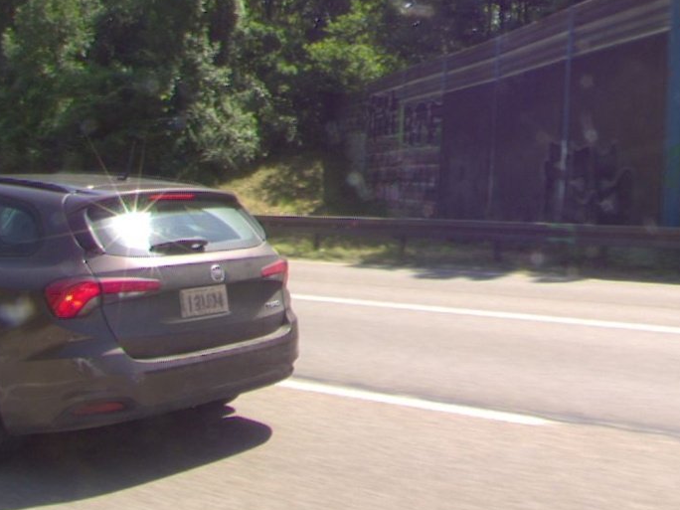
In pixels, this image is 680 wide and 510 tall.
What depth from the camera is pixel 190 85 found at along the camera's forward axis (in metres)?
36.8

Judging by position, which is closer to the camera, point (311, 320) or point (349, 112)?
point (311, 320)

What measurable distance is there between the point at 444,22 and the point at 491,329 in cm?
1568

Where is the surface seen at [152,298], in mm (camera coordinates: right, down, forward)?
(-873, 191, 4950)

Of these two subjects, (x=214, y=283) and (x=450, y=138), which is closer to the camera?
(x=214, y=283)

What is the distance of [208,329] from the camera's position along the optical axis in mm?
5082

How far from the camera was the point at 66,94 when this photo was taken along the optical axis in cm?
3502

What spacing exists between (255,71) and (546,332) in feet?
118

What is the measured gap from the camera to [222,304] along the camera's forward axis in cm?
529

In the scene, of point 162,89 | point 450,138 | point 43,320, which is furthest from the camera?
point 162,89

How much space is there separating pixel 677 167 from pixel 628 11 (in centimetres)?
332

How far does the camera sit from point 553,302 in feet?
37.9

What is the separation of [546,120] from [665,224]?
526cm

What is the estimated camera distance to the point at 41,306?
5.11 m

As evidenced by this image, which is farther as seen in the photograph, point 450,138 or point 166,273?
point 450,138

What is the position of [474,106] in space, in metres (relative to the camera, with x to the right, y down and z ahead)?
(3.42, -3.61, 24.44)

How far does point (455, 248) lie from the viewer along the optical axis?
20.3 m

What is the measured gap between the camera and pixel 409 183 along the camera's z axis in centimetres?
3003

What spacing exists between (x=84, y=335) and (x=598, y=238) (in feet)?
36.6

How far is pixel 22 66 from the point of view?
36677 millimetres

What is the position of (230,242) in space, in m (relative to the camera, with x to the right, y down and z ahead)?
(-0.59, -0.08, 5.65)

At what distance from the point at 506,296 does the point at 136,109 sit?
25.6 metres

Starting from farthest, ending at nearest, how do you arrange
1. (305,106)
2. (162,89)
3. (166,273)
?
1. (305,106)
2. (162,89)
3. (166,273)
